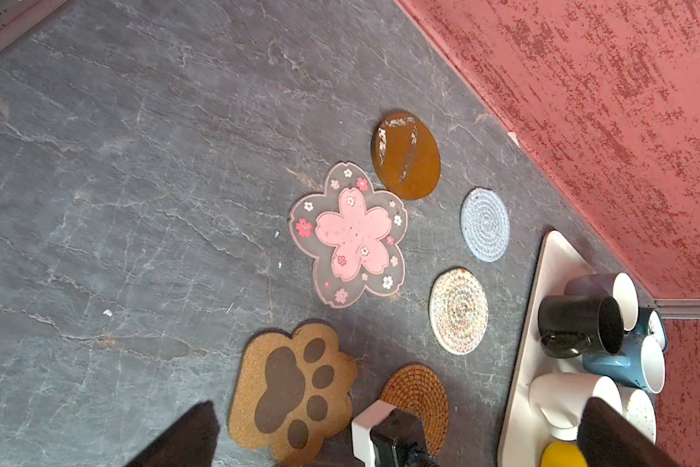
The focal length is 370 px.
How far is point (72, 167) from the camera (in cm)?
28.6
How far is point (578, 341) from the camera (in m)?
0.54
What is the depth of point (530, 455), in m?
0.53
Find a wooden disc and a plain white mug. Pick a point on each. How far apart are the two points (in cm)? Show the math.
Wooden disc: pixel (407, 164), depth ≈ 48.1 cm
Plain white mug: pixel (560, 391), depth ≈ 51.1 cm
Offset in the image plane ≈ 36.1 cm
Depth offset = 51.1 − 48.1 = 3.0 cm
Distance = √(offset in the image plane² + depth offset²) = √(36.1² + 3.0²) = 36.2 cm
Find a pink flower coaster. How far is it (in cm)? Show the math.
Pixel: (349, 223)
Edges: (327, 175), (381, 295)
Apparent size = √((381 − 327)² + (295 − 175)²) = 132 px
True size ≈ 14.4 cm
Depth = focal length × true size / apparent size = 370 × 14.4 / 132 = 40.4 cm
